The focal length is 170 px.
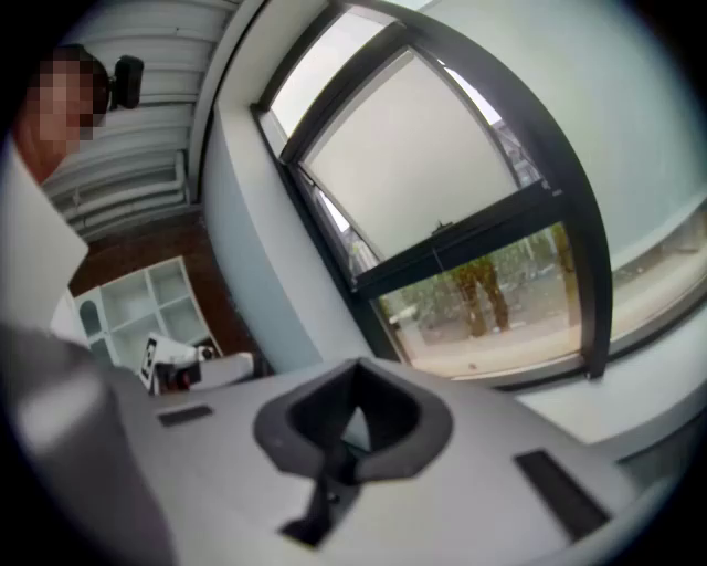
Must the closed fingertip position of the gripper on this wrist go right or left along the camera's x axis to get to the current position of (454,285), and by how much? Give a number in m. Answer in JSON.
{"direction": "right", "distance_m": 0.478}

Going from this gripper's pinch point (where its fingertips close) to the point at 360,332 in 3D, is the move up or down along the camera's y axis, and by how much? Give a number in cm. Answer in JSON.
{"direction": "down", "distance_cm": 21.6}

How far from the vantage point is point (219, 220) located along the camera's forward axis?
36.96 inches

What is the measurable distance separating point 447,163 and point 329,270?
28.45 inches

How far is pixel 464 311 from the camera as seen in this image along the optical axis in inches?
29.41

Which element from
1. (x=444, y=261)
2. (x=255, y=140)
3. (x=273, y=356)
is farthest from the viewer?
(x=273, y=356)

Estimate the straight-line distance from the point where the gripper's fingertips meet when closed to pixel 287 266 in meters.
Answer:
0.61

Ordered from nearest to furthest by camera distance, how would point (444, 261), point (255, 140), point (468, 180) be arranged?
point (444, 261), point (468, 180), point (255, 140)

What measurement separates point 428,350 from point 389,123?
125.1 centimetres

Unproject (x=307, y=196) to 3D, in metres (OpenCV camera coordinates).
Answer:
(-0.242, -0.402, 0.760)

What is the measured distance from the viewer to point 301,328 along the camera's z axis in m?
0.62

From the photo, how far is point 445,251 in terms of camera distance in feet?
1.61

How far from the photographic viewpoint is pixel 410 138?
1.903 ft

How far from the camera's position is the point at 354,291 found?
76.4cm

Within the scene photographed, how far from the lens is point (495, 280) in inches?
24.18

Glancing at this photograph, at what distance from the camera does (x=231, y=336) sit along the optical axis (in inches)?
49.61

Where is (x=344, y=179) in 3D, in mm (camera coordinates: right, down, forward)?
(-66, -522, 813)

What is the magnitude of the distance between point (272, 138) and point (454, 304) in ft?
4.62

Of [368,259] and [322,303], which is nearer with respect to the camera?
[322,303]

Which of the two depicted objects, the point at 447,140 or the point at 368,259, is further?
the point at 368,259

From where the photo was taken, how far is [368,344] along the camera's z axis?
0.80 metres

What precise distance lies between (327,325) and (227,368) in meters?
0.58

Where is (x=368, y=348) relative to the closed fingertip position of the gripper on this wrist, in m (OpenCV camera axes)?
(0.066, 0.301, 0.680)

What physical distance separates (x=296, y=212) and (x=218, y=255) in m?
1.12

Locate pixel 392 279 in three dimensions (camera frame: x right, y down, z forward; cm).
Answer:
(14.1, 0.7, 63.9)

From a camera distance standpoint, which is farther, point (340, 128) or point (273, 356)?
point (273, 356)

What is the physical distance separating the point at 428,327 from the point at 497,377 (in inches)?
17.61
